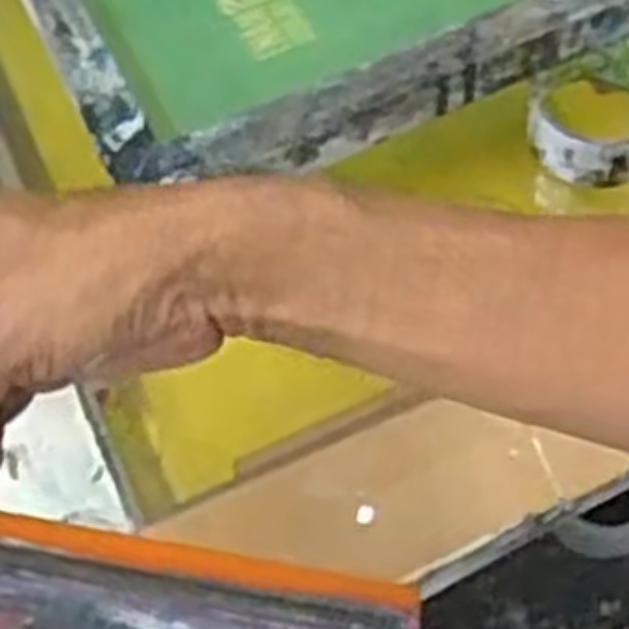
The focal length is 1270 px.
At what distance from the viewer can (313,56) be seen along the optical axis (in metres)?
0.717

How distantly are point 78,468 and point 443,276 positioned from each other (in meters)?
0.332

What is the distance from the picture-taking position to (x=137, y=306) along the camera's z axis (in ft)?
1.239

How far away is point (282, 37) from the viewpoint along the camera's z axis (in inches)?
28.78

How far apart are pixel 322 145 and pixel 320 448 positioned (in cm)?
15.5

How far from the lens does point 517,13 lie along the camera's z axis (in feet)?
2.212

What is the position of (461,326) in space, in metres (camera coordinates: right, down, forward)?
(0.044, 0.004, 0.384)

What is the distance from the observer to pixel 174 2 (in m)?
0.758

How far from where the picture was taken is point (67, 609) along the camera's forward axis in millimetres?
397

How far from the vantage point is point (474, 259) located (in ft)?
1.251

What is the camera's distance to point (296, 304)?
0.387m

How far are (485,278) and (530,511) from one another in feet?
0.917

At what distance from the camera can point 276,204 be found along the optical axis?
0.376m

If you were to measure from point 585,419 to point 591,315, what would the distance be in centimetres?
3.5

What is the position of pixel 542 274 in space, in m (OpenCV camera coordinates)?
(0.069, -0.012, 0.380)

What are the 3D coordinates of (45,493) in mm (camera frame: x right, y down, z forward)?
(-130, 86, 655)

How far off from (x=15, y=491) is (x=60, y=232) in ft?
1.002
